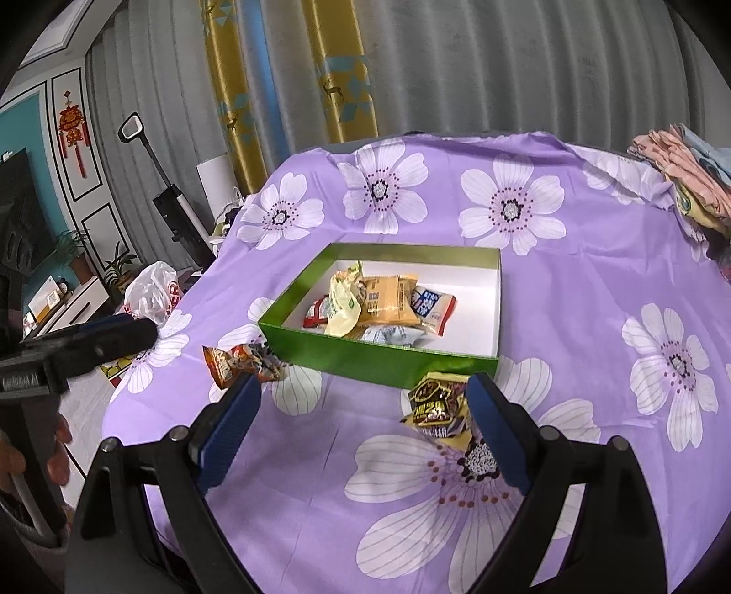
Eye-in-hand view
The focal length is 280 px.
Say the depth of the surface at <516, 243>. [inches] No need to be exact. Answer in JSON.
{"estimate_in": 19}

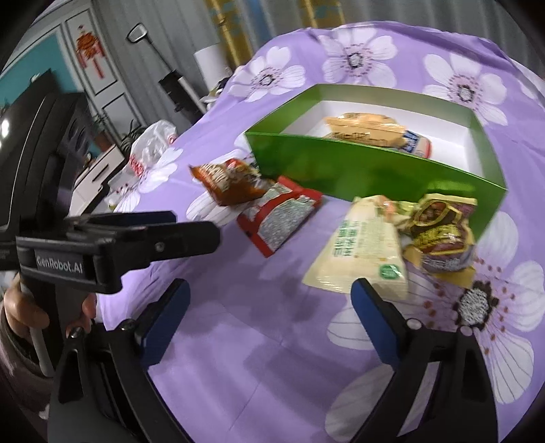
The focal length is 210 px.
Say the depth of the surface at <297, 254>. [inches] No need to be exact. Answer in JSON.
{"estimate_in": 7}

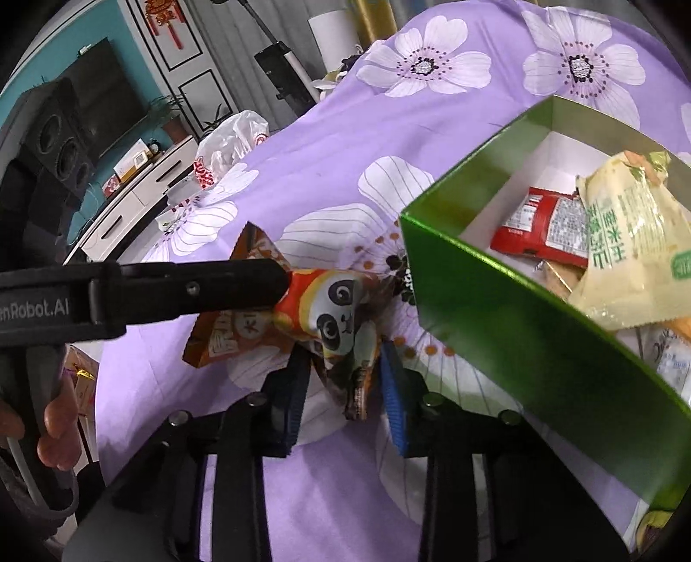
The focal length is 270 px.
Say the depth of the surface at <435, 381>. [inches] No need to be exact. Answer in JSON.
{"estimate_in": 4}

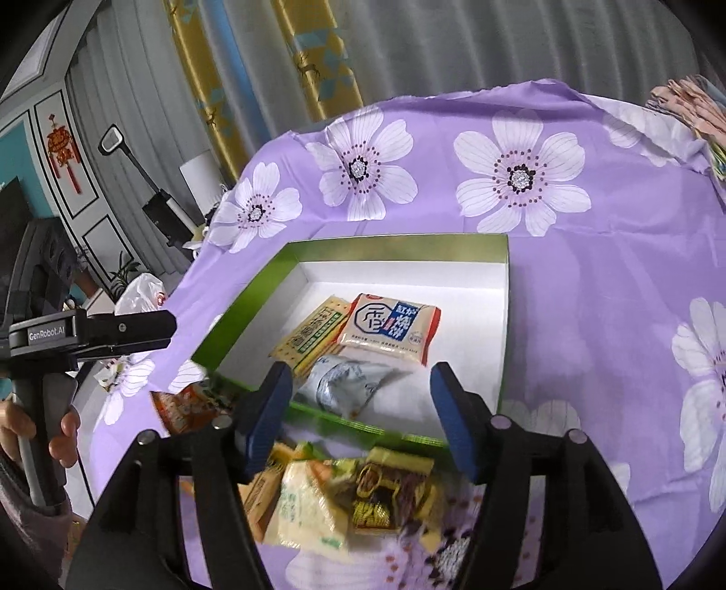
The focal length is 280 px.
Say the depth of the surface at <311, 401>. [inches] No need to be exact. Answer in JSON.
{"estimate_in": 8}

